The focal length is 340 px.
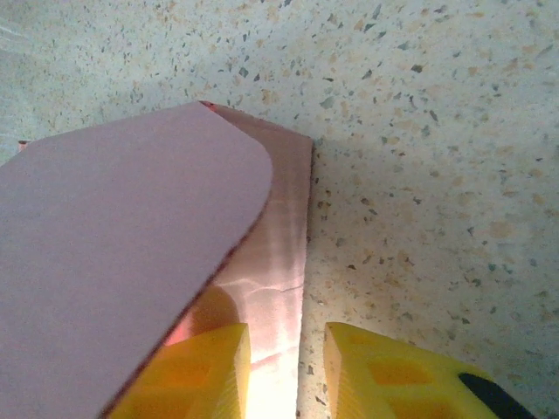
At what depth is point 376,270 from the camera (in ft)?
0.324

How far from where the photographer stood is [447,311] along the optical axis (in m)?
0.087

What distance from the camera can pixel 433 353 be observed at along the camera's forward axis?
0.071m

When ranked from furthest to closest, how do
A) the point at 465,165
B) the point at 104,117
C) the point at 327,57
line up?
the point at 104,117 → the point at 327,57 → the point at 465,165

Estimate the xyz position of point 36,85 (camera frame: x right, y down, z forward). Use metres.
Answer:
(-0.198, -0.103, 0.274)

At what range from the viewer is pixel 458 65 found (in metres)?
0.083

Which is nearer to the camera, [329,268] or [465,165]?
[465,165]

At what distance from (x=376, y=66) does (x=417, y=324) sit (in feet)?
0.236

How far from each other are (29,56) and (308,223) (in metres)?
0.306

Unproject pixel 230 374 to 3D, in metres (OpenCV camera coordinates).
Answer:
(-0.010, 0.031, 0.066)

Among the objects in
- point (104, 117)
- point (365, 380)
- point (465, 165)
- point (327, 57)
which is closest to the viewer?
point (365, 380)

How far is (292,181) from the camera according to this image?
10.2 cm

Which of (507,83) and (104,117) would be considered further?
(104,117)

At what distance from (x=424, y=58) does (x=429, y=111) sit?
0.014 metres

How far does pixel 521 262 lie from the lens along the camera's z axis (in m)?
0.077

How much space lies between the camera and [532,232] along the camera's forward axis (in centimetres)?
7.5

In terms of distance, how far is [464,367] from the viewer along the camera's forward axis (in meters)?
0.065

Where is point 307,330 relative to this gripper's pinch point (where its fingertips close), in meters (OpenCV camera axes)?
(0.008, 0.005, 0.023)

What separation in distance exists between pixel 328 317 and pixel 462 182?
5.7cm

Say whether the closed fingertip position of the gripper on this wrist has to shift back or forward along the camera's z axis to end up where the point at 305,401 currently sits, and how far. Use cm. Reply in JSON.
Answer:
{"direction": "forward", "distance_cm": 2.5}

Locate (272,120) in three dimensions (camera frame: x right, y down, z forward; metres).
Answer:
(-0.003, -0.033, 0.120)

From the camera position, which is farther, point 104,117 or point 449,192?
point 104,117

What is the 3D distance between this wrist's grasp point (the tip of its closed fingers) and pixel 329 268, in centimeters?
2.7

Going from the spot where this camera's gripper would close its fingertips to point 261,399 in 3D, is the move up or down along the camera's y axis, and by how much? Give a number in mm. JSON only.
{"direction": "down", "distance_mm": 26}

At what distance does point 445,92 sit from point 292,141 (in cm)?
4.2

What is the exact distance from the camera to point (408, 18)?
8.9 cm

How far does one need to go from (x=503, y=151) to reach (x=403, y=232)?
0.101 ft
